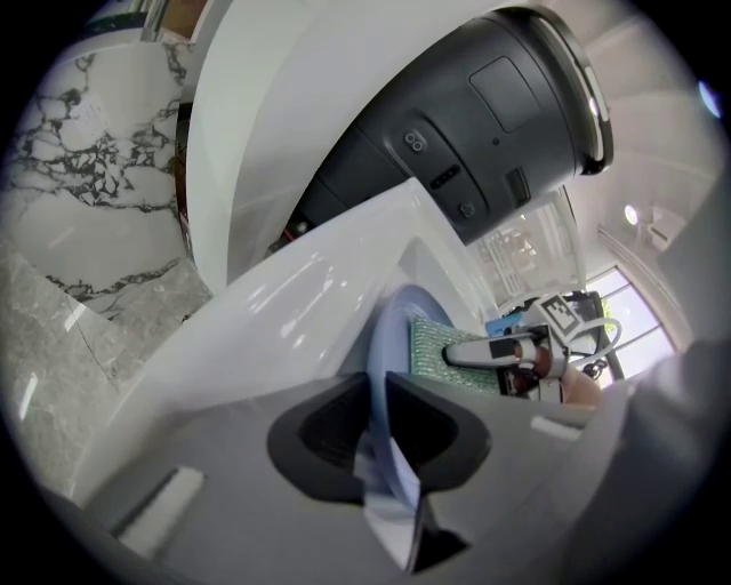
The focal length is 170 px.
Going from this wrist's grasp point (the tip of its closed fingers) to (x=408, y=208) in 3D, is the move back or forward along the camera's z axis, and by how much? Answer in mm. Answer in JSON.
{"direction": "forward", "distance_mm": 125}

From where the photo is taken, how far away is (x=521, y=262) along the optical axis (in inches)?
24.82

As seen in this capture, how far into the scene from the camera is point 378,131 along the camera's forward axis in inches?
12.55

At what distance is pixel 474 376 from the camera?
0.160 meters

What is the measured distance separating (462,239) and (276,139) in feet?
1.810

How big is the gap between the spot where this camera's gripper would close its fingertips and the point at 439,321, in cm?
15.9

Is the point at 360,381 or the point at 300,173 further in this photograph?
the point at 300,173

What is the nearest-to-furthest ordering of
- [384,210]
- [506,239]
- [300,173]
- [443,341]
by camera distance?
[384,210] → [443,341] → [300,173] → [506,239]

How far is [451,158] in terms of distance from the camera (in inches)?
12.90

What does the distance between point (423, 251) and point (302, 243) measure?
0.224 meters

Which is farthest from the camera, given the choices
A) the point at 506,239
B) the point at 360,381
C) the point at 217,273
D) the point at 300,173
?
the point at 506,239

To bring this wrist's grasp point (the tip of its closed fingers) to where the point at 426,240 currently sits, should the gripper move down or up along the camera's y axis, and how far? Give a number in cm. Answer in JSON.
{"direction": "up", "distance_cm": 13.4}

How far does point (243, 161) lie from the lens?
184mm

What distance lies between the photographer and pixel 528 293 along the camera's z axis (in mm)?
670

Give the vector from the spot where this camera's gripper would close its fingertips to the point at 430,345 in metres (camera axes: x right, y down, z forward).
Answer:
(0.061, 0.009, 0.072)

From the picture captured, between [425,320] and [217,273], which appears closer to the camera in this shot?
[425,320]

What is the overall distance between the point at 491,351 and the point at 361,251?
164 millimetres

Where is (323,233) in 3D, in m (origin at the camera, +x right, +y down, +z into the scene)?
(-0.026, -0.034, 0.097)

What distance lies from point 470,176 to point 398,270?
33.6 centimetres

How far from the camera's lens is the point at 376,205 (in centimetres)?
15.3

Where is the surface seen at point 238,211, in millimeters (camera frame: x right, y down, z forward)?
(-252, -153, 269)

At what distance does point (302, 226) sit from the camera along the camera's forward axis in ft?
1.774

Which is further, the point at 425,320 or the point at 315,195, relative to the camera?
the point at 315,195

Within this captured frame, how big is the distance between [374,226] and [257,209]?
334 mm

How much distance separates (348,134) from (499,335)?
0.599 m

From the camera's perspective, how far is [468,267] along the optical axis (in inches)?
13.50

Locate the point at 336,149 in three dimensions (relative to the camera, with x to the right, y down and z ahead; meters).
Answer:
(-0.082, -0.365, 0.366)
